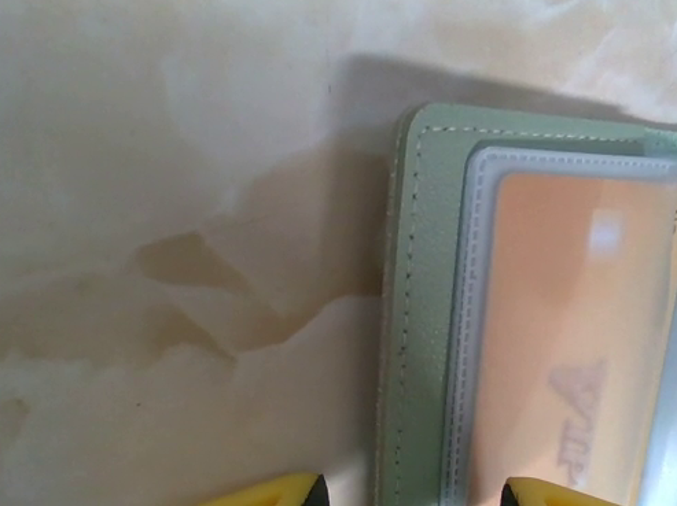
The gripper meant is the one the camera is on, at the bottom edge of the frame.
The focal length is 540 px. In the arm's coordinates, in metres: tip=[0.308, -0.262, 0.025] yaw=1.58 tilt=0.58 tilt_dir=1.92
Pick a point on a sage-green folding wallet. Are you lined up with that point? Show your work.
Sage-green folding wallet: at (536, 246)
Where the gripper would land: (414, 501)
Offset right in the image ≈ 0.023 m
Offset up in the image ≈ 0.043 m
Image right, in the arm's axes = (cos(yaw), sin(yaw)) = (cos(1.58), sin(1.58)) = (-0.009, 1.000)
Image up, in the arm's axes = (-sin(yaw), cos(yaw)) = (-1.000, -0.009)
Move = offset right · image right + offset up · image up = 0.023 · (-0.009, 1.000) + 0.043 · (-1.000, -0.009) = (-0.043, 0.023) m
Target = tip + move = (0.308, -0.262) + (-0.043, 0.023) = (0.265, -0.239) m
Distance to move = √((-0.043)² + 0.023²) = 0.049 m
Lined up (within 0.02 m)? 0.049 ≥ 0.02, so no
